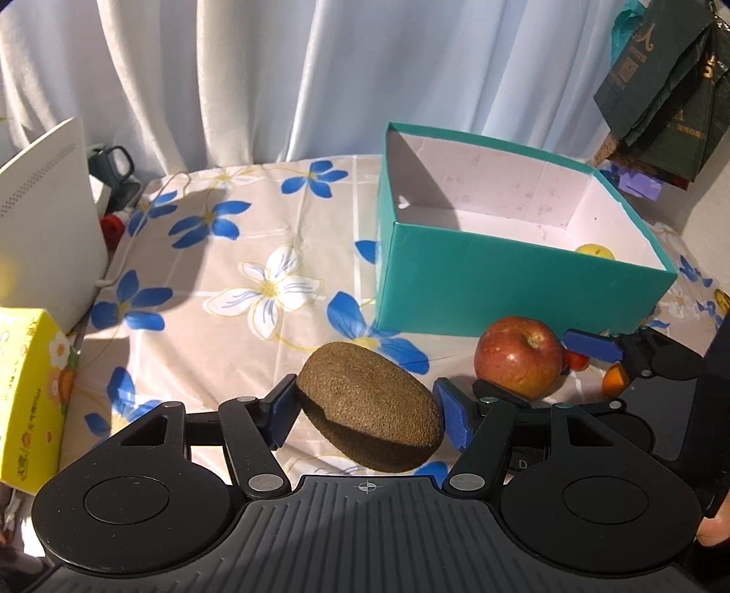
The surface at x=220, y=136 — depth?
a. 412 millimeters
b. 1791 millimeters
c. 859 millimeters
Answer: a.
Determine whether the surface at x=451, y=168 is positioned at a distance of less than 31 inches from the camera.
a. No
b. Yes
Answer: b.
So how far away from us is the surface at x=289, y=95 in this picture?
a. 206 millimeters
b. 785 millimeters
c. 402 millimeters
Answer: c.
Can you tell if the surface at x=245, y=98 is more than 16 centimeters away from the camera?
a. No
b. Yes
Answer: b.
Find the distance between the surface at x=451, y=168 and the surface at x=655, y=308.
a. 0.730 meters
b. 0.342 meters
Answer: b.
